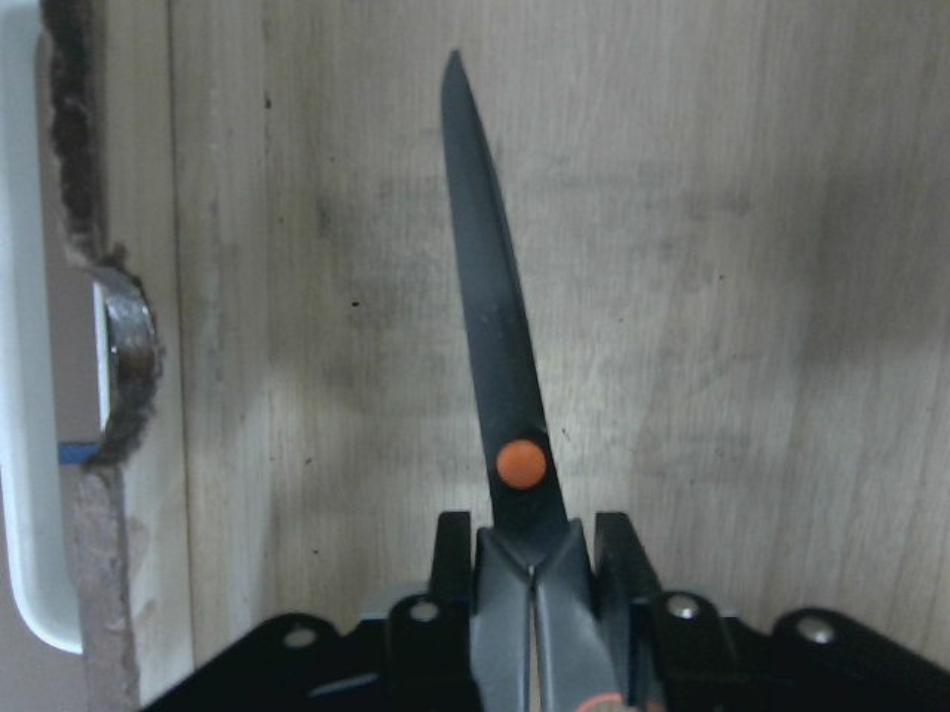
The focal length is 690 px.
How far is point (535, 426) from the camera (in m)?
0.138
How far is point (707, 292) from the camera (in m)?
0.194
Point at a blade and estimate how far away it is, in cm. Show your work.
Position in the image: (529, 515)
Endpoints: (444, 81), (538, 562)
Span in pixels = sqrt((538 - 444)^2 + (562 - 81)^2) = 490 px
Actual span ≈ 10.5 cm
Depth = focal length * actual span / span in pixels = 690 * 10.5 / 490 = 14.8 cm
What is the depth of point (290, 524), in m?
0.200
